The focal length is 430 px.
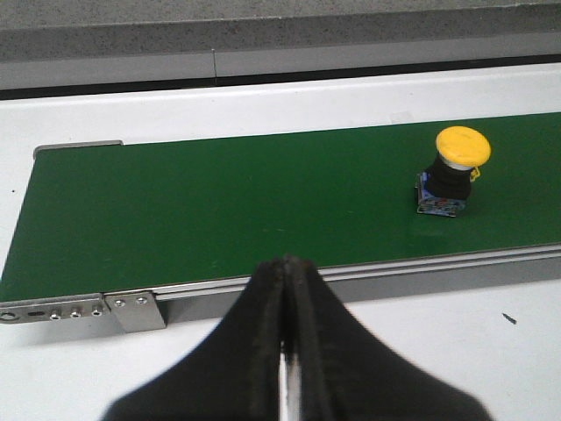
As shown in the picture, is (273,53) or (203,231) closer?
(203,231)

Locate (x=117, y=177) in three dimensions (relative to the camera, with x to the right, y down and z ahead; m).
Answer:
(-0.142, -0.012, 0.375)

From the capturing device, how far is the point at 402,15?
50.7 cm

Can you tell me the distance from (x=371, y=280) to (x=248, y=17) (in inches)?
12.41

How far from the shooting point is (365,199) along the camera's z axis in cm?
36.7

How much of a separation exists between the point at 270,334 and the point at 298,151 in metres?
0.330

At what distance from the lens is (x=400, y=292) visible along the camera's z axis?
0.391m

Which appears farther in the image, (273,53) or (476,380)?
(273,53)

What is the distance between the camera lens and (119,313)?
1.079 ft

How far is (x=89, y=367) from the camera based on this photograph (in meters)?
0.341

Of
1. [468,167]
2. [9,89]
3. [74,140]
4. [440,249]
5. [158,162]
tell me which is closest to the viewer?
[468,167]

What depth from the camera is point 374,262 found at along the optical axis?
1.082 ft

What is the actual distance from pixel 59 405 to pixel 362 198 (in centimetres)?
28.5

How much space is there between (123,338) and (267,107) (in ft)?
1.019

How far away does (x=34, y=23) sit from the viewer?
46.3cm

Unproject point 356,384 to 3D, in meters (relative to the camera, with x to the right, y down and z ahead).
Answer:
(0.010, 0.027, 0.060)

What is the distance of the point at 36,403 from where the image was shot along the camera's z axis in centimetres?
32.4

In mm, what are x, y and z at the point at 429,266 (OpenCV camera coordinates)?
(116, 59, 340)

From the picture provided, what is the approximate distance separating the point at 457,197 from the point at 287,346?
268mm

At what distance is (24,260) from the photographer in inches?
12.71

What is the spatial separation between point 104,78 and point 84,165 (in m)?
0.195

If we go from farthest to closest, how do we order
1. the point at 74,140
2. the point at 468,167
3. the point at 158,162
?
the point at 74,140 > the point at 158,162 > the point at 468,167

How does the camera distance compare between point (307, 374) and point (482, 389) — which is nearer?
point (307, 374)
